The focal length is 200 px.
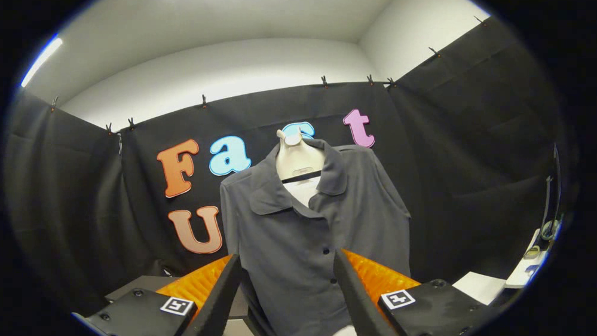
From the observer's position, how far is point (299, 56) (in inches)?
57.44

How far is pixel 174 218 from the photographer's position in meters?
0.98

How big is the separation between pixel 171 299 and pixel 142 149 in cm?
136.4

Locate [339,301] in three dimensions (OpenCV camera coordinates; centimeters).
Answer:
(10.7, 36.2, 35.8)

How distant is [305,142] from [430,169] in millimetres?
1051

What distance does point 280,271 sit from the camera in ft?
1.25

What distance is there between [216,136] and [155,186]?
0.54 metres

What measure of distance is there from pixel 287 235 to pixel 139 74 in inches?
79.39

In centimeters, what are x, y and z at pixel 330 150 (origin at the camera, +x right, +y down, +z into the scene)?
(7.7, -4.8, 46.1)

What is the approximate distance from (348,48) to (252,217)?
204.6 centimetres

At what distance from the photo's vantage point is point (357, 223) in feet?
1.39

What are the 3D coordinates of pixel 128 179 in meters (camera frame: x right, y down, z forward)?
(-1.106, 0.073, 0.924)

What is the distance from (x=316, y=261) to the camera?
0.39 meters

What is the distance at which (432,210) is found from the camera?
107.9 centimetres

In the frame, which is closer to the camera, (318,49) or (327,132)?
(327,132)

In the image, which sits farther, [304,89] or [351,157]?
[304,89]

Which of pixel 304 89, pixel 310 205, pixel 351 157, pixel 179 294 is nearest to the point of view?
pixel 179 294

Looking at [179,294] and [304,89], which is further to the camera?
[304,89]

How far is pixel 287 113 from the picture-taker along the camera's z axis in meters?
1.15

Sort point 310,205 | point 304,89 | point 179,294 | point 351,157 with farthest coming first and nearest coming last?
point 304,89
point 351,157
point 310,205
point 179,294

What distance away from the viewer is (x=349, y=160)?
472mm

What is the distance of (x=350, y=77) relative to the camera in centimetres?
149.5

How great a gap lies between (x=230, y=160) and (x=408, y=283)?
1080 mm
